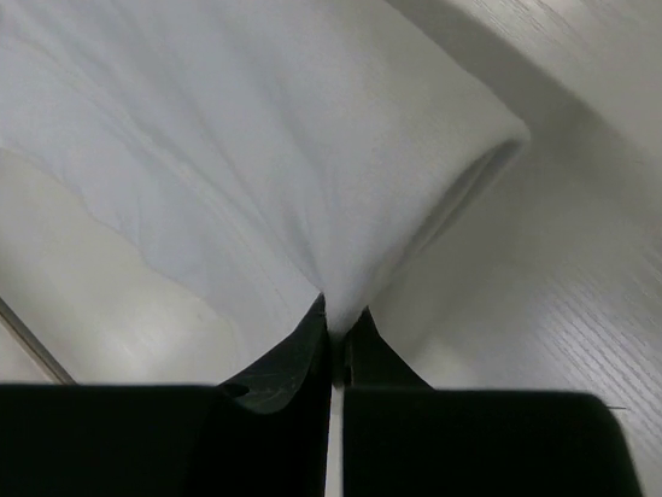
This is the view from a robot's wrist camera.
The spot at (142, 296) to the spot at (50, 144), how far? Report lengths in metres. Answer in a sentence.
As the crow flies, the spot at (142, 296) to the spot at (50, 144) is 0.098 m.
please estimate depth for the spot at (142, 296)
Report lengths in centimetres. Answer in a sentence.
Measured from the camera, the spot at (142, 296) is 29.1 cm away.
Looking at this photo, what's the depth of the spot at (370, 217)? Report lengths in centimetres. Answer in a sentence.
Seen from the camera, the spot at (370, 217) lies at a depth of 13.2 cm.
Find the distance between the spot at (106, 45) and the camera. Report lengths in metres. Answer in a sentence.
The spot at (106, 45) is at a depth of 0.205 m.
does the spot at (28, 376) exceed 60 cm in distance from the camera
No
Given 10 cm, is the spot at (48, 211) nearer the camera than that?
No
